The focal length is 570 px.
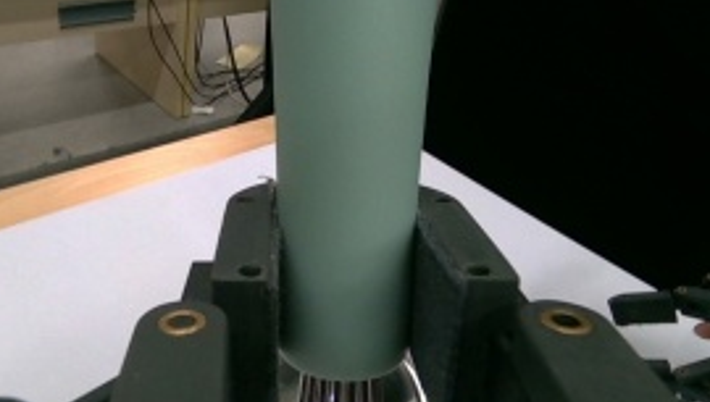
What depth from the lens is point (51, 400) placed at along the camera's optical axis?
319 millimetres

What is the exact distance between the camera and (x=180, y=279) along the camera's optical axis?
1.384 feet

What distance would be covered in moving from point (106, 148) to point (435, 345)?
5.498 ft

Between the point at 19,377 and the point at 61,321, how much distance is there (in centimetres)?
4.8

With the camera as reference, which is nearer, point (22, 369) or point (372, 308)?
point (372, 308)

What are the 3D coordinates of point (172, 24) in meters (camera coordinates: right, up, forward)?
(-0.532, 0.514, 1.604)

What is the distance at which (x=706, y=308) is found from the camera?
40.9cm

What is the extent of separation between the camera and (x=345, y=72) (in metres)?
0.079

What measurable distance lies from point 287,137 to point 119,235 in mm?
405

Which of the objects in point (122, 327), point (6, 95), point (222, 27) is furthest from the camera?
point (222, 27)

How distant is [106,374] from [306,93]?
1.068ft

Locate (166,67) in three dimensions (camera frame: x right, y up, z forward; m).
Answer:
(-0.585, 0.418, 1.714)

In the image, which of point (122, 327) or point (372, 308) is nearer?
point (372, 308)

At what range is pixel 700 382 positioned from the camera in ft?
1.197

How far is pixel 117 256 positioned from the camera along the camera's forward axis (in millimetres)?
427

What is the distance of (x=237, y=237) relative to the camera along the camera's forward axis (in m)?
0.086

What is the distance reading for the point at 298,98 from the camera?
0.083 metres

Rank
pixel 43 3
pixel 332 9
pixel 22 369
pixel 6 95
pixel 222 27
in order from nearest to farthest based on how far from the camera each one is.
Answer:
1. pixel 332 9
2. pixel 22 369
3. pixel 43 3
4. pixel 6 95
5. pixel 222 27

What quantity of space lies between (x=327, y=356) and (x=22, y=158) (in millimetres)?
1647

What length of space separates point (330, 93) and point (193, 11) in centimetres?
169.3

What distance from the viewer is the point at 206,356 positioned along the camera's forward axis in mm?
63

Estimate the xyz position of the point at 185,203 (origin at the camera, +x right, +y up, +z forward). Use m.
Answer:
(-0.152, -0.002, 0.498)
